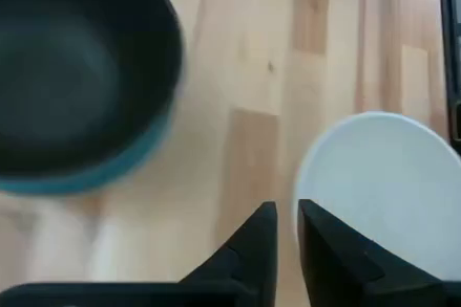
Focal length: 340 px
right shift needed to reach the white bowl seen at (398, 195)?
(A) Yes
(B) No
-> (A) Yes
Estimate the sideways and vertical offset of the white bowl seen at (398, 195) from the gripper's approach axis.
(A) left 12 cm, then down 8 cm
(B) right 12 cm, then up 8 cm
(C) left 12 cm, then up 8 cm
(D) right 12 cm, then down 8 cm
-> (D) right 12 cm, then down 8 cm
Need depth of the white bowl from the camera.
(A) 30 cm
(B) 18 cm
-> (A) 30 cm
